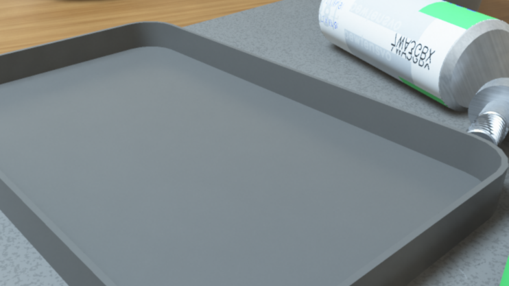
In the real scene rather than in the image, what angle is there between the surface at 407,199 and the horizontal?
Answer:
0 degrees
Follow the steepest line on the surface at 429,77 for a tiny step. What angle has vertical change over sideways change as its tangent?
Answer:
80 degrees
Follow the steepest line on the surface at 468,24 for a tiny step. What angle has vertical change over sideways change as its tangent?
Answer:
22 degrees
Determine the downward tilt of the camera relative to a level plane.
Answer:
29 degrees
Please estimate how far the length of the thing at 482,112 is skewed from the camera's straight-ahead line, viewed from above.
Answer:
33 degrees
